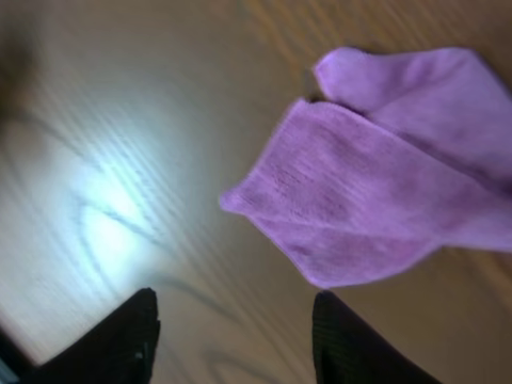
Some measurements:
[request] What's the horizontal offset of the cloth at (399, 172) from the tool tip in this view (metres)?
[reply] Right 0.134 metres
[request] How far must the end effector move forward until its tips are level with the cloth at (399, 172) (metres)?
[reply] 0.191 metres
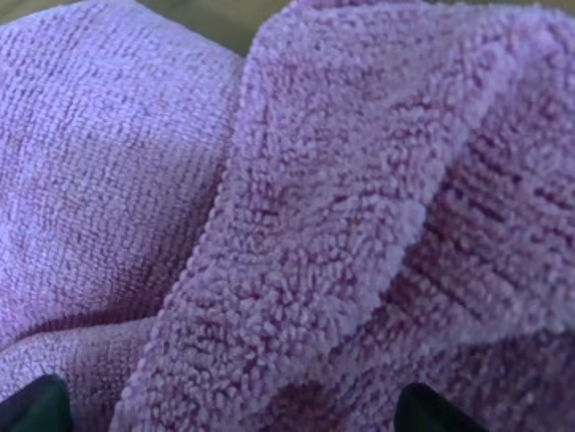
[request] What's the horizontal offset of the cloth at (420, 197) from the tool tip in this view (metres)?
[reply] Right 0.030 metres
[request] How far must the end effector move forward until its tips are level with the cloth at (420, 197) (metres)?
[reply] 0.005 metres
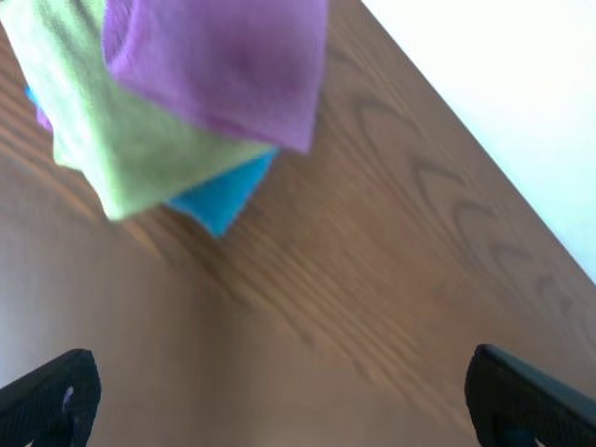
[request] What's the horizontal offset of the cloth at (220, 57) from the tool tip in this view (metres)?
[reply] Left 0.034 metres
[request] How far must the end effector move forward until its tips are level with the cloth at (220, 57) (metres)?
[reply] 0.200 metres
